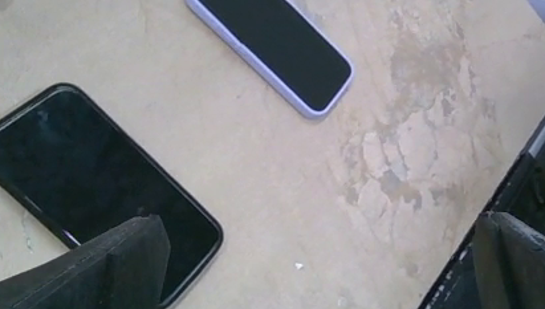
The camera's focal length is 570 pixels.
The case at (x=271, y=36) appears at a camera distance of 19 in.
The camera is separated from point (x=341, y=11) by 21 in.
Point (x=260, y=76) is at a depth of 19 in.
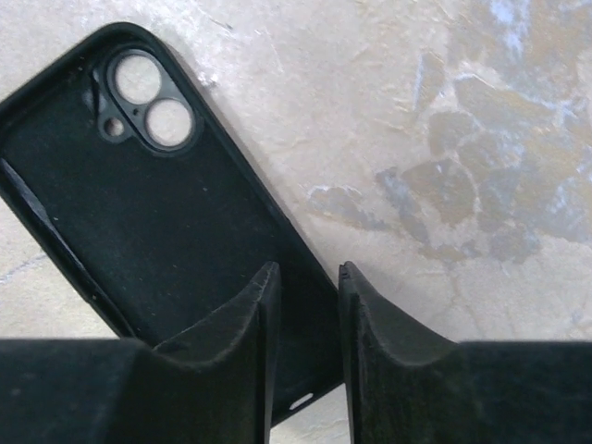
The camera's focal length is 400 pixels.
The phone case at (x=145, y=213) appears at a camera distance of 6 in.
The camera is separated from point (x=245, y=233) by 6 in.
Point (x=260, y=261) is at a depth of 6 in.
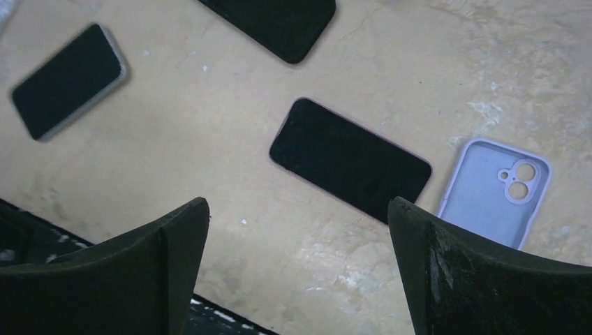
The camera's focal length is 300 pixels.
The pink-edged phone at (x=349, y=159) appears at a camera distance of 11 in.
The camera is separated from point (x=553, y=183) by 11 in.
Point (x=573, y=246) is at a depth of 11 in.
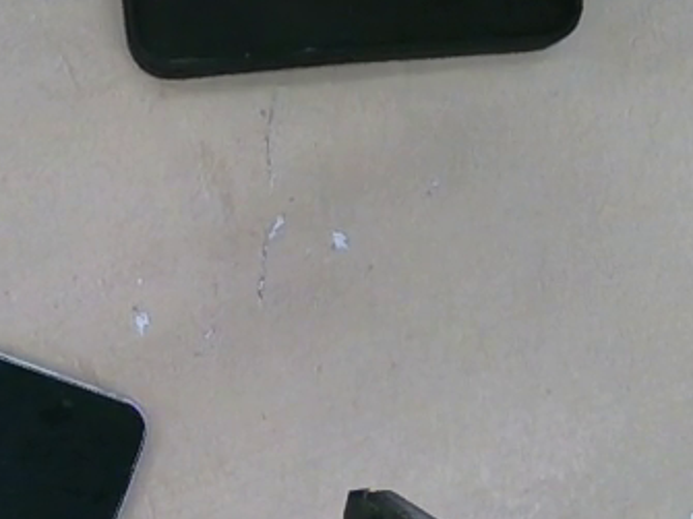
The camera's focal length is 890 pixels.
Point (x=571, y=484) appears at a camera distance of 13 in.
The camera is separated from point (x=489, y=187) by 13 in.
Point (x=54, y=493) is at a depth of 10 in.
